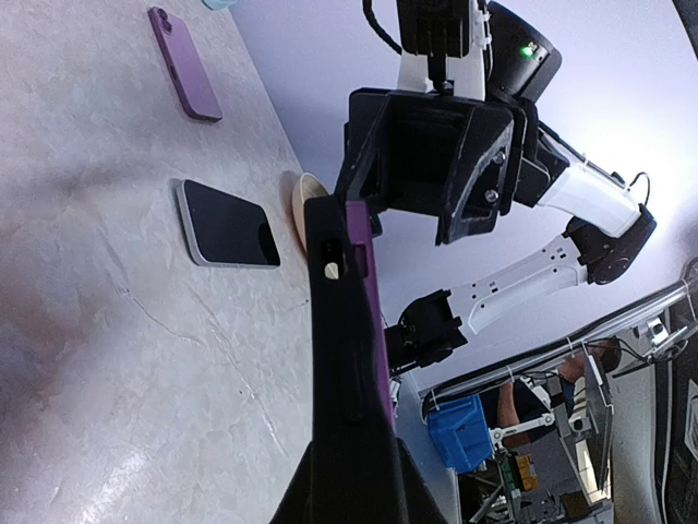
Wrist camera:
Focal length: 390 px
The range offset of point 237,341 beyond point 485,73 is 9.3 cm.
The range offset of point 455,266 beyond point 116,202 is 54.0 cm.
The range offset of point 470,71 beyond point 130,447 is 3.2 cm.
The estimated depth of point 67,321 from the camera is 14.9 cm.
